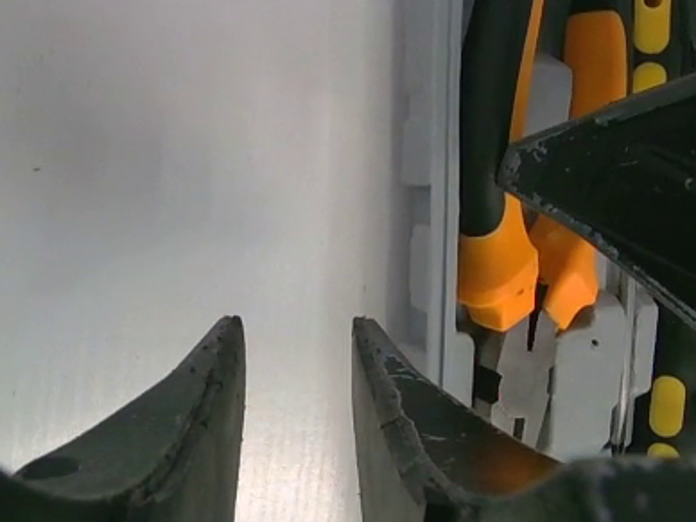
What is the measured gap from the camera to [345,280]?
0.197 metres

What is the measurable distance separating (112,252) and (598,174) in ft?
0.368

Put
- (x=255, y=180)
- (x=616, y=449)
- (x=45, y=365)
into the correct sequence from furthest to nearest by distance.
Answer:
1. (x=616, y=449)
2. (x=255, y=180)
3. (x=45, y=365)

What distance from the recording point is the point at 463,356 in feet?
0.645

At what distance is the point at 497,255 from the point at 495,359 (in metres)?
0.032

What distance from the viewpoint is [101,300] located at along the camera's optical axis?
0.166 metres

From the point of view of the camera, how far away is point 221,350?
0.400 ft

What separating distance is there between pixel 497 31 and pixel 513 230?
0.051 m

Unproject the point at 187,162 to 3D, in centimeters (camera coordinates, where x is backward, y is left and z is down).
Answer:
(-17.3, 4.0, -2.5)

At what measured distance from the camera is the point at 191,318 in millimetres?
177

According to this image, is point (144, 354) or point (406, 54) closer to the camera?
point (144, 354)

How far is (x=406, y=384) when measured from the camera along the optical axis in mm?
105

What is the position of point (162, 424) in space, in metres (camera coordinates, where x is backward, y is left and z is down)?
(-0.089, 0.024, 0.021)

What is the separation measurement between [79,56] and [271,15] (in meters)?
0.050

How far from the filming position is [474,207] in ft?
0.600

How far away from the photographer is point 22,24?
0.153 meters

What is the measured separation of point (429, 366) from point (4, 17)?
135 mm

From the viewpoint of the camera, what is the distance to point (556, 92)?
0.201 meters

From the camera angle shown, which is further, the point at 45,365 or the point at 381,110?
the point at 381,110

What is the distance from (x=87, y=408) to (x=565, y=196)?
0.403ft

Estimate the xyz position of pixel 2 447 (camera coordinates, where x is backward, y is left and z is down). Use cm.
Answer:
(-15.9, 8.1, 4.4)

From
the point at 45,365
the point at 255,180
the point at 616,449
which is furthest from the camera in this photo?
the point at 616,449

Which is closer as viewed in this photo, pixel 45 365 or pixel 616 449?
pixel 45 365
